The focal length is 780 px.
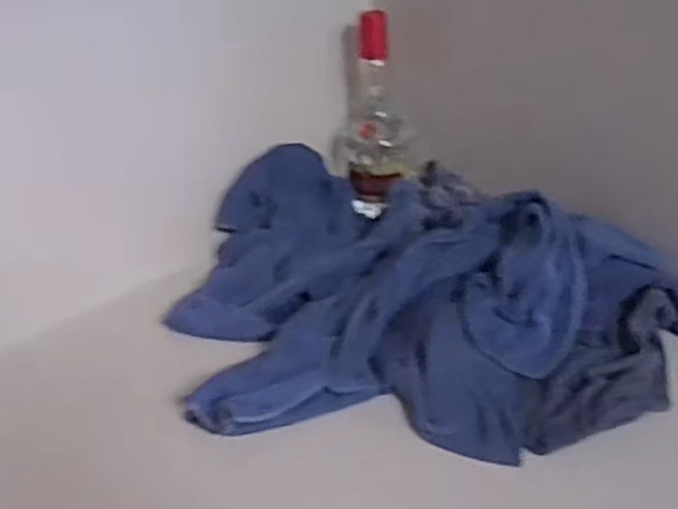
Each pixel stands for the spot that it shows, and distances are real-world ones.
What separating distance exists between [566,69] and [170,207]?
1.523 feet

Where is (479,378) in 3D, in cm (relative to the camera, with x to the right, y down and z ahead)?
(12.1, 10.7, 67.0)

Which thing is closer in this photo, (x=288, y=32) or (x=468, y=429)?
(x=468, y=429)

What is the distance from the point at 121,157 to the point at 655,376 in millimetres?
585

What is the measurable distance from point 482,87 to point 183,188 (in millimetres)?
374

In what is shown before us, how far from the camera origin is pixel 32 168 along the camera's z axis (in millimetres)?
827

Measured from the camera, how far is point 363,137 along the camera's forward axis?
0.904 meters

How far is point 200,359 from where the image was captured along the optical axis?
0.744 m

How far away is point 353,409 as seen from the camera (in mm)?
655

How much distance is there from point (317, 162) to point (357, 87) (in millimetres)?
102

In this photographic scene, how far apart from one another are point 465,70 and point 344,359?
0.434 meters

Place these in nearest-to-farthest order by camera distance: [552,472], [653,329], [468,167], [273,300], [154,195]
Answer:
[552,472] < [653,329] < [273,300] < [154,195] < [468,167]

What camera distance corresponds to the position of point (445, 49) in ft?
3.127

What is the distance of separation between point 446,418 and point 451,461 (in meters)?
0.047

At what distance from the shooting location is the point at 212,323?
0.786 m

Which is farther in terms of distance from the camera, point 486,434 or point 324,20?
point 324,20

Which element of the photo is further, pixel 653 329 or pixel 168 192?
pixel 168 192

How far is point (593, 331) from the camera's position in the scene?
0.685 meters

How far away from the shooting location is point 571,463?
580mm

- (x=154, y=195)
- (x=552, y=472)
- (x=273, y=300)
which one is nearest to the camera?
(x=552, y=472)

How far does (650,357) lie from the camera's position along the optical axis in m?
0.681

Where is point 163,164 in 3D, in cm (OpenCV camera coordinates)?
(-19.3, -9.9, 87.1)

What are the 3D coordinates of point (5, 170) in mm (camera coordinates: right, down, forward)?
(-341, -86, 816)
